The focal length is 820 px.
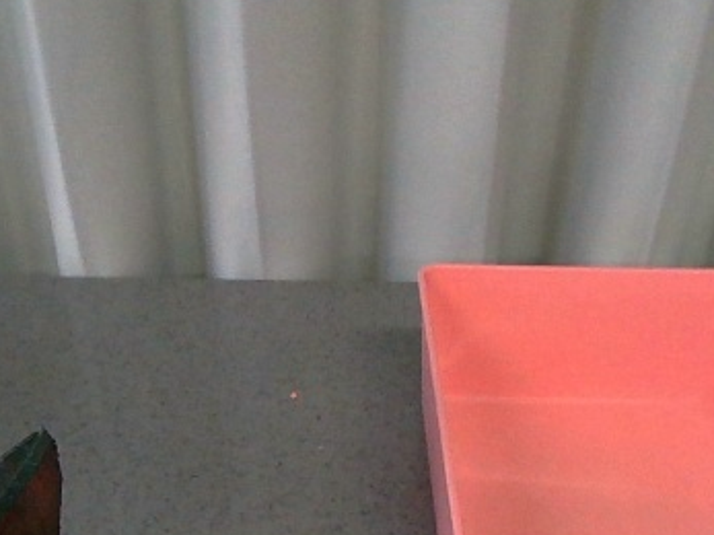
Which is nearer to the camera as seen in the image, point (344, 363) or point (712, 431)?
point (712, 431)

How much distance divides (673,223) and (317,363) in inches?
12.90

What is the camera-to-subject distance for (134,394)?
1.879 ft

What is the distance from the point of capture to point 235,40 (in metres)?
0.603

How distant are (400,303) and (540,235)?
0.162 meters

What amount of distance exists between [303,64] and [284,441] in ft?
0.948

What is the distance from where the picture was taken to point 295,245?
715 mm

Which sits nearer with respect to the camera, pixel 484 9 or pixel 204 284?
pixel 484 9

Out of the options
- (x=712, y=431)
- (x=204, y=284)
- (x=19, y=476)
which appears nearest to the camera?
(x=19, y=476)

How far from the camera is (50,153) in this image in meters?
0.659

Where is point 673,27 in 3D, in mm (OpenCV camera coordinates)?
(228, -173, 599)

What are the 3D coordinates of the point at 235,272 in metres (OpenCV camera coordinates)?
(-0.108, 0.005, 0.725)

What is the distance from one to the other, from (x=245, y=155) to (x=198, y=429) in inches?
9.00

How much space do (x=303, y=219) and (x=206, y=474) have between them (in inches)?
10.49

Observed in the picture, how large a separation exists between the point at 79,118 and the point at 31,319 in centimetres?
16.8

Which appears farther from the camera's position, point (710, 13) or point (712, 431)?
point (710, 13)

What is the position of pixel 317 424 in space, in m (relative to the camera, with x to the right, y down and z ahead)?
(-0.026, 0.105, 0.547)

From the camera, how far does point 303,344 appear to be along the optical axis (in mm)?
629

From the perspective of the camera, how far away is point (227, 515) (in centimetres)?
47.6

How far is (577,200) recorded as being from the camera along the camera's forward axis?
0.722 metres

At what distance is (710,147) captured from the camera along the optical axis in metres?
0.689

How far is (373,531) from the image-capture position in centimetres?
46.7

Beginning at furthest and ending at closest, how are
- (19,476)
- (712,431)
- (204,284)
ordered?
(204,284) → (712,431) → (19,476)
